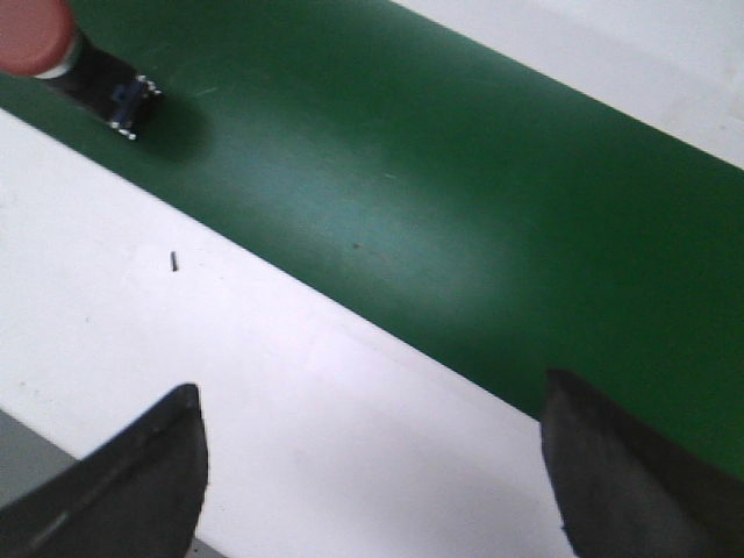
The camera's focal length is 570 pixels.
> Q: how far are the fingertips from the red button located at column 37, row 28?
roughly 18.2 centimeters
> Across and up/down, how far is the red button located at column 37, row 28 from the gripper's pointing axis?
left by 11.7 centimeters, up by 7.8 centimeters
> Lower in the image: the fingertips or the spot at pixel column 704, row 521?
the spot at pixel column 704, row 521
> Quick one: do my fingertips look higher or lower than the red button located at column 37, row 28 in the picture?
lower
